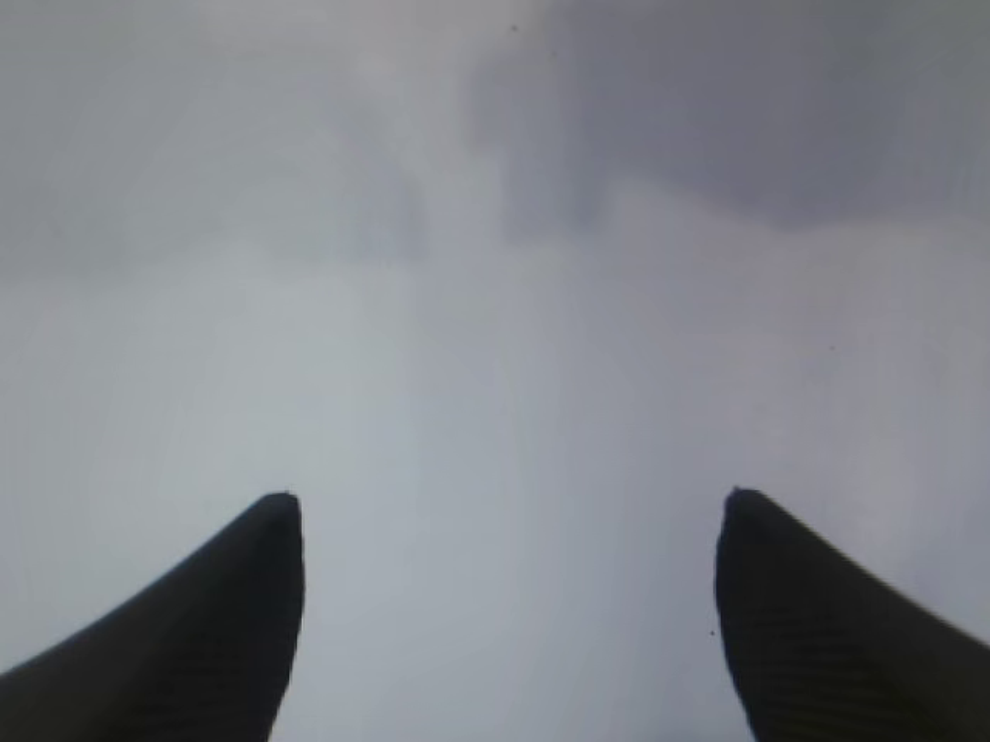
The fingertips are 4.4 inches off the table.
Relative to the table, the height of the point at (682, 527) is 0.0 inches.
